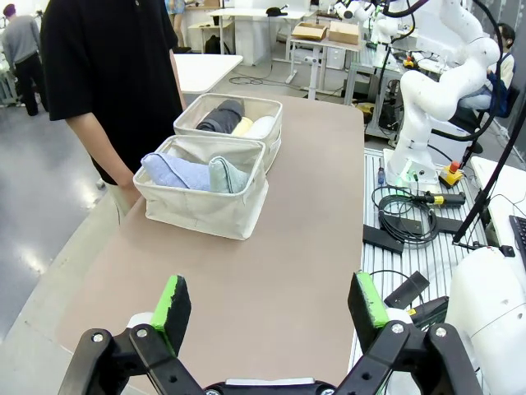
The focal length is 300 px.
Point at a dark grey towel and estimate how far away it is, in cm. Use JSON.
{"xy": [223, 118], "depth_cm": 82.0}
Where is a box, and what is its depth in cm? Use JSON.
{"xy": [346, 33], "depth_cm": 254.7}
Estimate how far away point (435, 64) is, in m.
2.15
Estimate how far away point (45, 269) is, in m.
1.57
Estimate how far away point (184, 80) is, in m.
1.41
